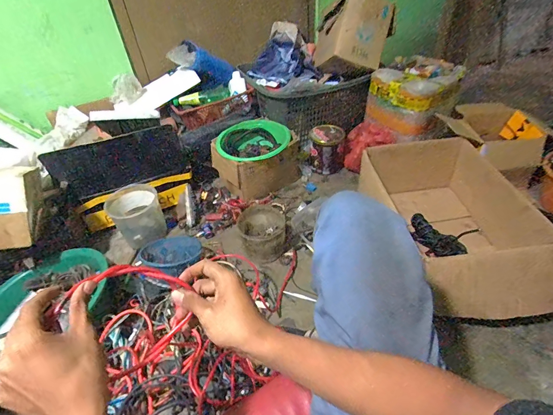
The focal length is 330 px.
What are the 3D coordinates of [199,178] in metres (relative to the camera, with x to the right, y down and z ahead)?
(-0.285, -0.109, 1.202)

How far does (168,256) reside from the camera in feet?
3.241

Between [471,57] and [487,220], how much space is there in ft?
1.694

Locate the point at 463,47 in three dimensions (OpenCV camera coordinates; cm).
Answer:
(59.4, -51.0, 103.7)

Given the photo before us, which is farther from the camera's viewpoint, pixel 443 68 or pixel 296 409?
pixel 443 68

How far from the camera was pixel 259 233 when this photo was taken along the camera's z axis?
105.0cm

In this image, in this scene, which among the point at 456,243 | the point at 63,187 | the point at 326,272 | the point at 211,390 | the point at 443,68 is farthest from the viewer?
the point at 443,68

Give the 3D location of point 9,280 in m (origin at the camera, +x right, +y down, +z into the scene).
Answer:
(-0.710, 0.193, 0.867)

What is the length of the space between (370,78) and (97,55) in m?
0.950

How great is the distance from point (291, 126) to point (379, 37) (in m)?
0.419

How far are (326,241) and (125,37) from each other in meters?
1.179

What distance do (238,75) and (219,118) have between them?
0.573 ft

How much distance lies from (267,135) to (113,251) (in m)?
0.670

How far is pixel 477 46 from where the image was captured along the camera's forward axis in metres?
0.930

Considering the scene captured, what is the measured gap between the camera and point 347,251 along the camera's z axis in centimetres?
46.5

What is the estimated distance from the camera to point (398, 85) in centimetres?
110.9

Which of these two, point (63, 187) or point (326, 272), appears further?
point (63, 187)

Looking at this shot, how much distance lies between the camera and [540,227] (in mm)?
871

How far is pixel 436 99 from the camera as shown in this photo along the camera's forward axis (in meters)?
1.043

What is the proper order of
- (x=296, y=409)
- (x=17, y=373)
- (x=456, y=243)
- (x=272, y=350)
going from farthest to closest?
(x=456, y=243), (x=296, y=409), (x=272, y=350), (x=17, y=373)

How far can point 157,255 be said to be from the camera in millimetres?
984

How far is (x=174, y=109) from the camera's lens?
46.51 inches

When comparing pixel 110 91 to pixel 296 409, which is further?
pixel 110 91
